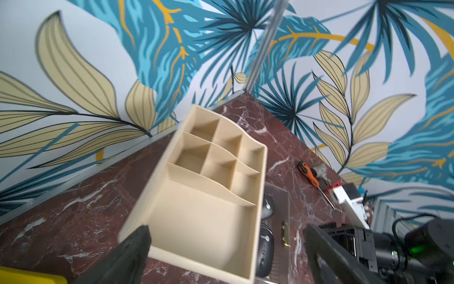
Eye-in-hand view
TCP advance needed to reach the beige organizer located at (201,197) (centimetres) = 11.9
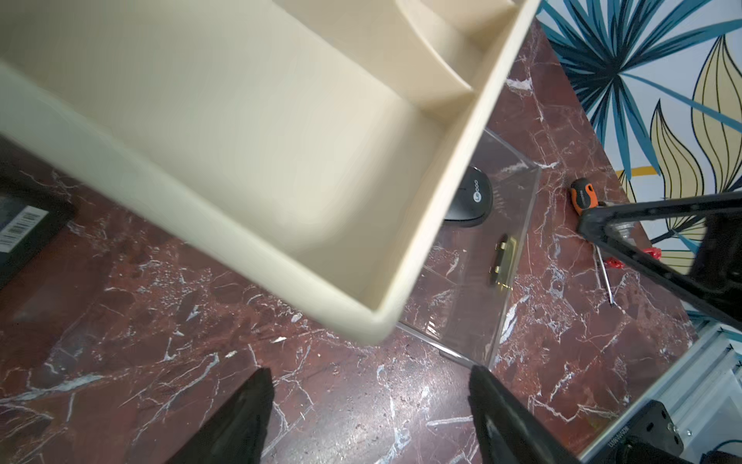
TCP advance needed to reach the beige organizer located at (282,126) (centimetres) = 4.6
